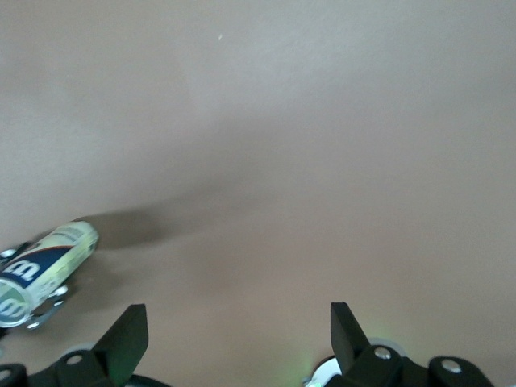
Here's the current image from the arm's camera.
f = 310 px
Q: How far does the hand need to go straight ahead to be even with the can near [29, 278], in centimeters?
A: 26 centimeters or so.
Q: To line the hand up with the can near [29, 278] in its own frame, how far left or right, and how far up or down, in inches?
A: Go 12 inches left and 3 inches down.
